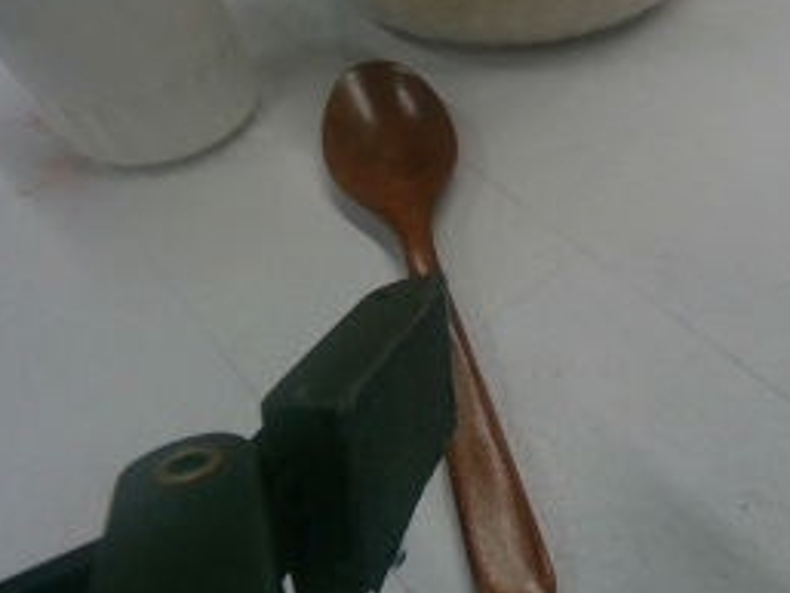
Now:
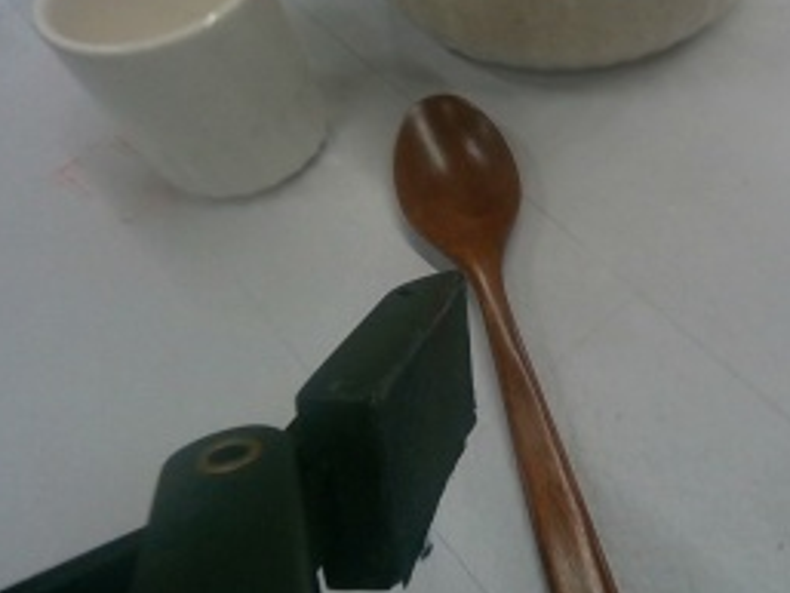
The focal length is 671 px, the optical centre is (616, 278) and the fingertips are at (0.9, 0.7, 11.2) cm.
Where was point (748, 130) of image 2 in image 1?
[703, 99]
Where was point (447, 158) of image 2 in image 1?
[381, 124]
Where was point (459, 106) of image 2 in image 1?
[395, 71]
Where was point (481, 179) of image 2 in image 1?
[416, 144]
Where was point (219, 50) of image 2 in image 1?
out of view
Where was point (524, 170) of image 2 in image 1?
[463, 137]
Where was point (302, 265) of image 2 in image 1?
[219, 235]
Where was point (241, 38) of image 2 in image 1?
out of view
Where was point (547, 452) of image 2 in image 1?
[472, 408]
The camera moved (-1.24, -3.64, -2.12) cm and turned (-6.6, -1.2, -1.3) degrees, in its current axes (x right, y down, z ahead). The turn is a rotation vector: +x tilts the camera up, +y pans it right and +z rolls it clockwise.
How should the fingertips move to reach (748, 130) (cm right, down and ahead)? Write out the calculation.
Same point in image 1: (703, 99)
Lens distortion: small
Corrected for the turn = (703, 99) rotated by (6.6, 1.2, 1.3) degrees = (726, 15)
Disparity in y = 15 − 130 = -115 px
Pixels from centre = 15 − 278 = -263 px
Depth = (focal length × move down − pixels from centre × move ahead) / disparity = (671 × (-3.64) − (-263) × (-2.12)) / (-115) = (-2442.44 − 557.56) / (-115) = -3000 / (-115) = 26.1 cm
Right of the camera = (x − centre x) × depth / focal length = (748 − 616) × 26.1 / 671 = 5.1 cm
Down from the camera = (y − centre y) × depth / focal length = (130 − 278) × 26.1 / 671 = -5.8 cm
From the fingertips = (right, down, depth) − fingertips = (5.1, -5.8, 26.1) − (0.9, 0.7, 11.2) = (4.2, -6.5, 14.9) cm
Would closing now pinch that exact spot? no
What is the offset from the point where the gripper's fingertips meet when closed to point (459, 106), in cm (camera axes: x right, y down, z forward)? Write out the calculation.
Same point in image 1: (395, 71)
Lens distortion: small
Corrected for the turn = (395, 71) rotated by (6.6, 1.2, 1.3) degrees = (407, -21)
Disparity in y = -21 − 106 = -127 px
Pixels from centre = -21 − 278 = -299 px
Depth = (focal length × move down − pixels from centre × move ahead) / disparity = (671 × (-3.64) − (-299) × (-2.12)) / (-127) = (-2442.44 − 633.88) / (-127) = -3076.32 / (-127) = 24.2 cm
Right of the camera = (x − centre x) × depth / focal length = (459 − 616) × 24.2 / 671 = -5.7 cm
Down from the camera = (y − centre y) × depth / focal length = (106 − 278) × 24.2 / 671 = -6.2 cm
From the fingertips = (right, down, depth) − fingertips = (-5.7, -6.2, 24.2) − (0.9, 0.7, 11.2) = (-6.6, -6.9, 13.0) cm
Would closing now pinch that exact spot? no
